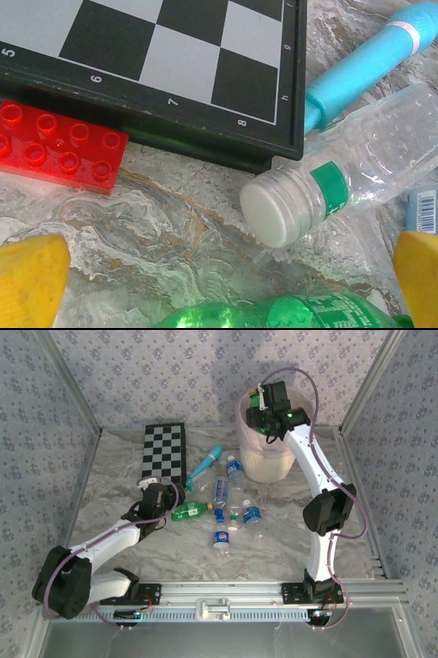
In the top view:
Input: How far from the camera would you say the red toy brick at 51,146 is, in m?
Output: 0.159 m
Input: How far must the arm move sideways so the gripper is aligned with the red toy brick at 51,146, in m?
Output: 0.088 m to the left
